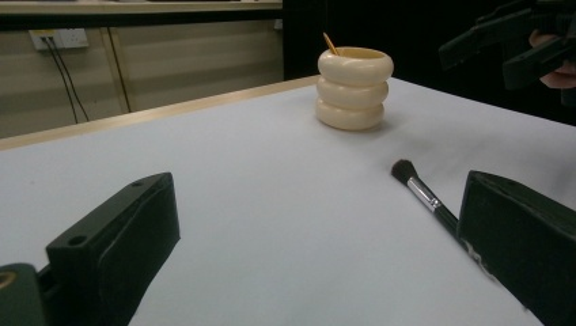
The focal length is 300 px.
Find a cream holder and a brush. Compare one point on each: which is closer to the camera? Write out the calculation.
Cream holder: at (356, 71), depth ≈ 37.3 cm
Brush: at (405, 173), depth ≈ 31.1 cm
Comparison: 31.1 < 37.3
Closer: brush
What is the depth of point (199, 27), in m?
1.502
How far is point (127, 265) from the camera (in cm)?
6.3
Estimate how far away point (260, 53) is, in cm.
179.7
